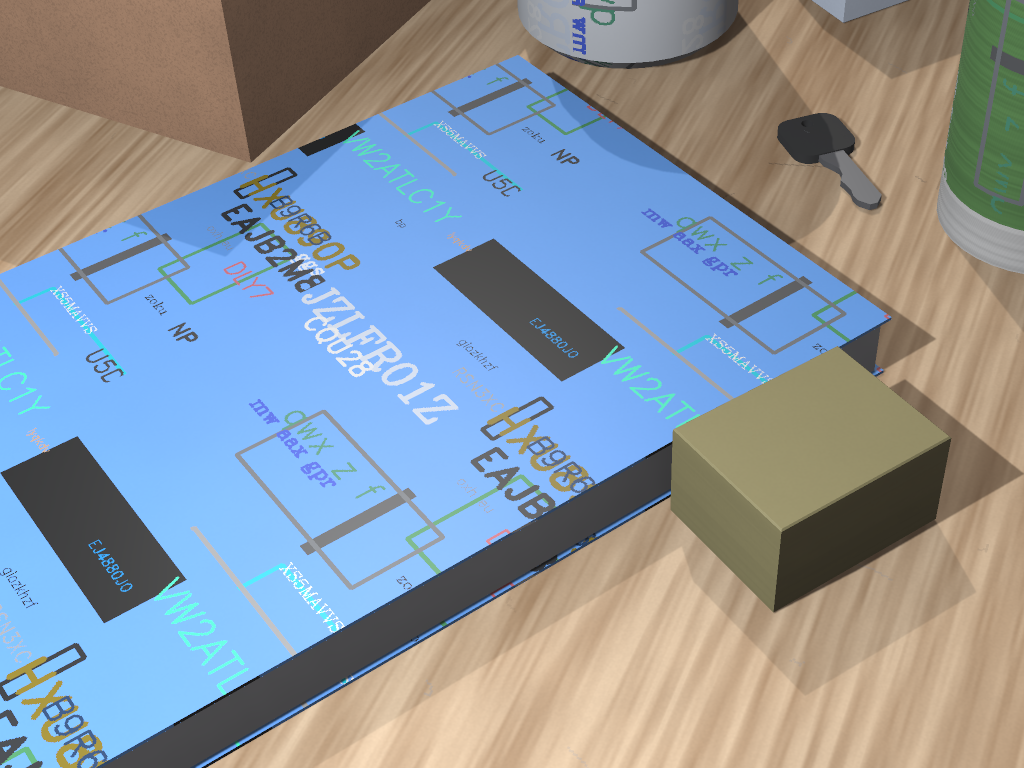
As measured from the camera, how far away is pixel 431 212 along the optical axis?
47.3cm

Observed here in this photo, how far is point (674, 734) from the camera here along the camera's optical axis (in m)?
0.36

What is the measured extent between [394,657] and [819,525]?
102 mm

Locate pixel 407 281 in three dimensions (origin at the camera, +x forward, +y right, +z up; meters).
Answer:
(0.450, -0.029, 0.028)

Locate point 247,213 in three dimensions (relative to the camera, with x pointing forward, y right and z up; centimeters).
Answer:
(47.6, -7.7, 4.9)

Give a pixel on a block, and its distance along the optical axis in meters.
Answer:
[807, 476], 0.377 meters

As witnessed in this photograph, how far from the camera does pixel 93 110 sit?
55.3 centimetres

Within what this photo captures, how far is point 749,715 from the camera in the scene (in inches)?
14.35

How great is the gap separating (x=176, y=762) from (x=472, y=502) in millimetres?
89

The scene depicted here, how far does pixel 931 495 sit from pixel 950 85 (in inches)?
7.86

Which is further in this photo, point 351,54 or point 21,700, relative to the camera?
point 351,54

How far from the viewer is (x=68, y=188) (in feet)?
1.72

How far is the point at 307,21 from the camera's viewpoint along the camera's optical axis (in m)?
0.53

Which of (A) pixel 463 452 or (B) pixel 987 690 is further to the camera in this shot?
(A) pixel 463 452

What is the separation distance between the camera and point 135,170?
529mm

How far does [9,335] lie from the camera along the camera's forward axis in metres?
0.44

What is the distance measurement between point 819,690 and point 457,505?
9.3 cm

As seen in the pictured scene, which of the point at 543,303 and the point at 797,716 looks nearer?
the point at 797,716
